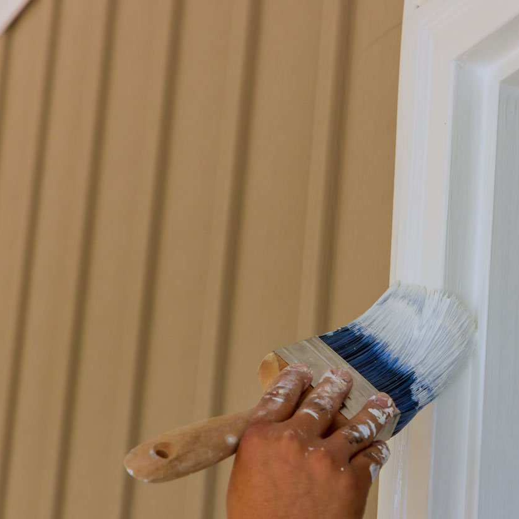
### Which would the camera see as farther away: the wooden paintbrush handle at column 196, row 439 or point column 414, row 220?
Point column 414, row 220 is further.

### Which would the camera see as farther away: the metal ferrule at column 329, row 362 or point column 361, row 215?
Point column 361, row 215 is further.

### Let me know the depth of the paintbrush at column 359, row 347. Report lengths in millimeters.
The depth is 830 mm.

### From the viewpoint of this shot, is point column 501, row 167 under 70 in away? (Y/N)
Y.

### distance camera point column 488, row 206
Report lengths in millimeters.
Approximately 843 mm.

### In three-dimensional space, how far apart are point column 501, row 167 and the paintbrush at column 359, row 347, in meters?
The distance is about 0.156 m.

